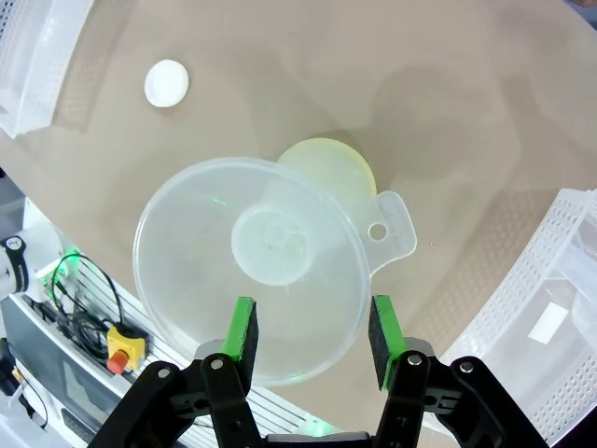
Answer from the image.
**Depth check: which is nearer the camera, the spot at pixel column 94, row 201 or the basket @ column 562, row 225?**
The basket @ column 562, row 225.

